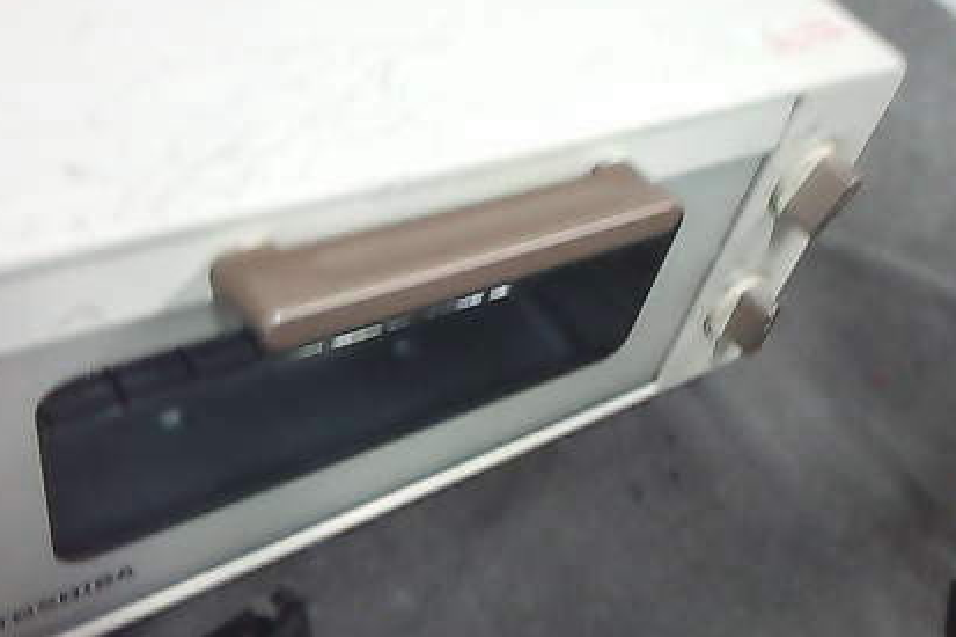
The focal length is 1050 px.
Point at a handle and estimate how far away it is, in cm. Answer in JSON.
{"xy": [454, 253], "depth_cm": 27.5}
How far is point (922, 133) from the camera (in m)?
0.822
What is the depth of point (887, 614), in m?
0.492
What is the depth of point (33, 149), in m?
0.236
